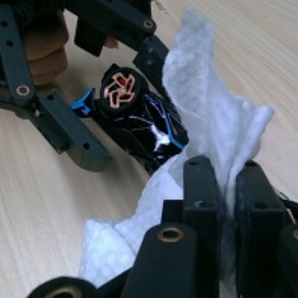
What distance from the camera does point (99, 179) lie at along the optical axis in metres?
0.203

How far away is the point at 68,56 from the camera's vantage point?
291 millimetres

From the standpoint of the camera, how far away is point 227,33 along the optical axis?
0.279m

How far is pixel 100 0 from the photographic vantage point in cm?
17.8

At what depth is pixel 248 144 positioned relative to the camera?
0.094 m

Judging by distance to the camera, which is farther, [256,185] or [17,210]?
[17,210]

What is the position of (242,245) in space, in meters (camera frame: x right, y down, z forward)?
(0.022, 0.023, 0.074)

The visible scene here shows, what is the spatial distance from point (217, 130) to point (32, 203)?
141mm

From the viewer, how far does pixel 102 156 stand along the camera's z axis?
0.149 metres

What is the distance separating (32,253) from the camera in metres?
0.179

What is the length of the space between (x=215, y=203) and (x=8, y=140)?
0.199 metres

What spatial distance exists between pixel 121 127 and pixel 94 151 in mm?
21

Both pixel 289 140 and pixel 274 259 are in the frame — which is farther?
pixel 289 140

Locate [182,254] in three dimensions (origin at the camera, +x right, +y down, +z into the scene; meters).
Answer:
(0.006, 0.020, 0.060)

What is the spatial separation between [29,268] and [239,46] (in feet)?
0.719

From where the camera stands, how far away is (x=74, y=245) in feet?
0.583
